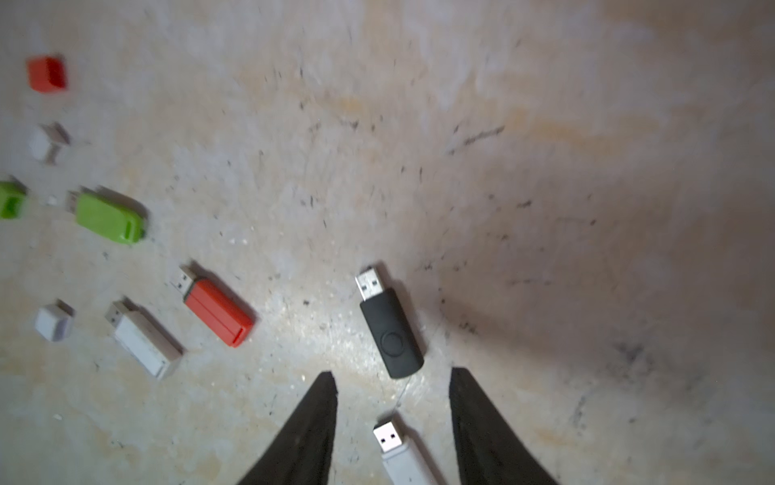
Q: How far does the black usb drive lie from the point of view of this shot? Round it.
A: approximately 5 inches
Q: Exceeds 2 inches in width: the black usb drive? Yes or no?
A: no
